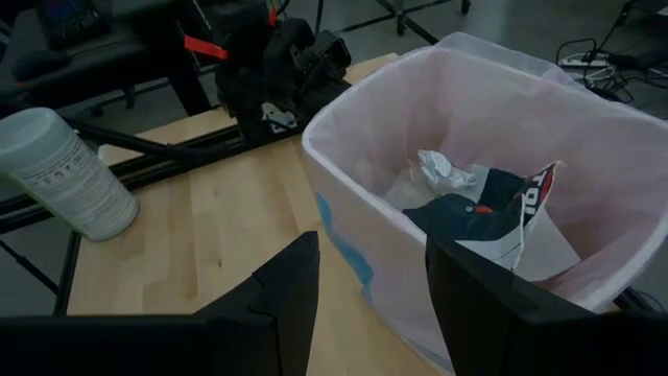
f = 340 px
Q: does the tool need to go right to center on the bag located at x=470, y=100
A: Yes.
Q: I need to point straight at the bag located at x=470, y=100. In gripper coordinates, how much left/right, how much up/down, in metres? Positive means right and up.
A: [0.098, 0.025]
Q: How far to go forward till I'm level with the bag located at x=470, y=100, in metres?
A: 0.203
